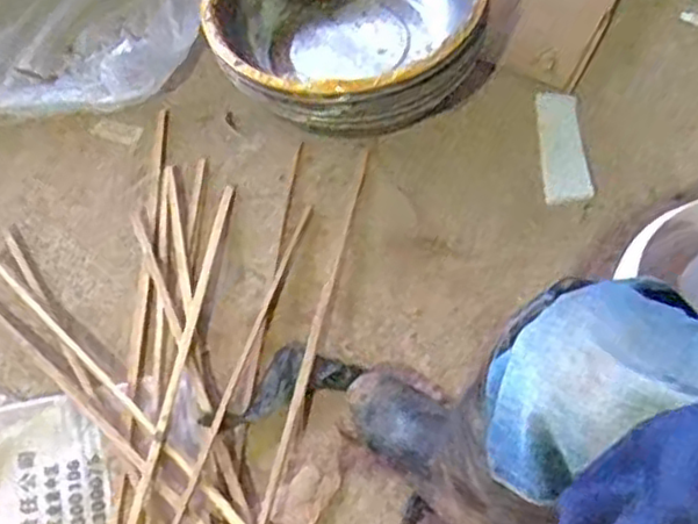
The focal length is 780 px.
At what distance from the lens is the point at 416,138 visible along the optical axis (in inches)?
43.35

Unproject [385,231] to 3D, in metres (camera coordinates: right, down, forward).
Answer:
(0.047, -0.041, 1.034)

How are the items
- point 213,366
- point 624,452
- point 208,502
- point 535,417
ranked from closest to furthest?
point 624,452, point 535,417, point 208,502, point 213,366

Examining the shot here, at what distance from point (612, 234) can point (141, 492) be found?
0.682 meters

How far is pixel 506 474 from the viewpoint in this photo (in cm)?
51.0

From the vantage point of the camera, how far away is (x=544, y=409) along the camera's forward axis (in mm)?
470

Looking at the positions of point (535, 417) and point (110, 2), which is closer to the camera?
point (535, 417)

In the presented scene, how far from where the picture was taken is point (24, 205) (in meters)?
1.062

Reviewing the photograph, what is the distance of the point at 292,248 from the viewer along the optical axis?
103.2cm

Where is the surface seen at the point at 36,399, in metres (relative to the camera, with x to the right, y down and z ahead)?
(-0.376, 0.164, 0.935)

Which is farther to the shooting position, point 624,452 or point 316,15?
point 316,15

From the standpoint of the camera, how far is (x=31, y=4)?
3.923ft

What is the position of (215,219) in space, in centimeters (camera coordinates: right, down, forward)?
(-18.2, -5.9, 105.5)

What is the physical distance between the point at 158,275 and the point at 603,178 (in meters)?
0.614

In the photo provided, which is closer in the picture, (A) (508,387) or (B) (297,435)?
(A) (508,387)

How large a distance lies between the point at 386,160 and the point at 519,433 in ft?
2.103

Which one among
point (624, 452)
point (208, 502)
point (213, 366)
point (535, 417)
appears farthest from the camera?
point (213, 366)

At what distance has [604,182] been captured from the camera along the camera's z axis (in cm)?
108.0

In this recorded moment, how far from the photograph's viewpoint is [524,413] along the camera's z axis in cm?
48.8

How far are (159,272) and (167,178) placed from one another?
14.4cm

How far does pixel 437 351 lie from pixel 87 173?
54.4cm

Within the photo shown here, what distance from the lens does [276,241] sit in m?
1.042

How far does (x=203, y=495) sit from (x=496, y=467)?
450mm
